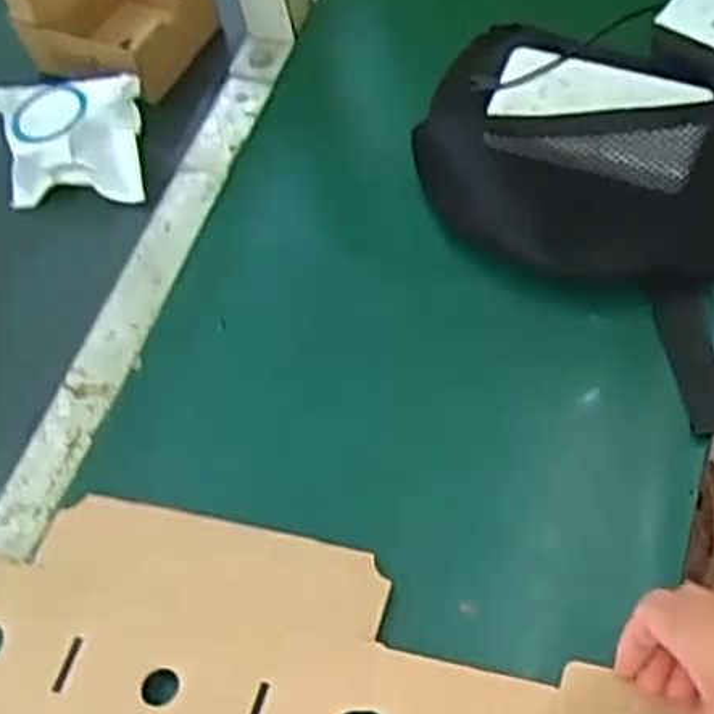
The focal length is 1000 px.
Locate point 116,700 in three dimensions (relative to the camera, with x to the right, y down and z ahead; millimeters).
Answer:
(-122, 175, 516)

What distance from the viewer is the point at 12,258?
0.755 m

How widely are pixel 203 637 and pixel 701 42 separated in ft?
1.589

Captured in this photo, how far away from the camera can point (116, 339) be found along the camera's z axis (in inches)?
26.17

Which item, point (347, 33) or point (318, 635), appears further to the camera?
point (347, 33)

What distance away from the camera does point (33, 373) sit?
725 mm

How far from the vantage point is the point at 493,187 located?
0.647m

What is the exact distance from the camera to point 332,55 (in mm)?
824

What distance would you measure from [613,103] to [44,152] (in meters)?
0.389

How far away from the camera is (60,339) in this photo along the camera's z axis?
2.430ft

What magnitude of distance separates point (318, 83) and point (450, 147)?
216 millimetres

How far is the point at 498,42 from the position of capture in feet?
2.307

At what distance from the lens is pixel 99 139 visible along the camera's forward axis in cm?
72.3

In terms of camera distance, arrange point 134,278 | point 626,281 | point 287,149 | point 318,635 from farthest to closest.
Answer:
point 287,149 > point 134,278 > point 626,281 > point 318,635

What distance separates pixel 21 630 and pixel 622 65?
0.505 meters

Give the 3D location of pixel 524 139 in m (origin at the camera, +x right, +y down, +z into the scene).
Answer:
(0.108, -0.140, 0.647)

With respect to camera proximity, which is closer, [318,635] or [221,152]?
[318,635]

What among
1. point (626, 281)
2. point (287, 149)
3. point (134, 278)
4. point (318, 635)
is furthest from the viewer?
point (287, 149)

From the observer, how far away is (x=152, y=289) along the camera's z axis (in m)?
0.684

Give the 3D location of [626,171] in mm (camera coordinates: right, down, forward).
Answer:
(173, -119, 638)

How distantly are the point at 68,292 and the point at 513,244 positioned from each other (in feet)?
1.069

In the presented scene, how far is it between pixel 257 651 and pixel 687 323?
1.005 feet
